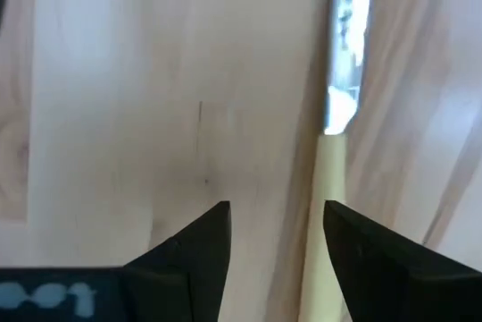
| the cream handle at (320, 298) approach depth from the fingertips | 0.009 metres |
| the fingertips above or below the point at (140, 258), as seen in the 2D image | above |
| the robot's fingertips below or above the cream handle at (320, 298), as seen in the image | above |
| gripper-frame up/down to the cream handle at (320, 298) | 0.050 metres down |
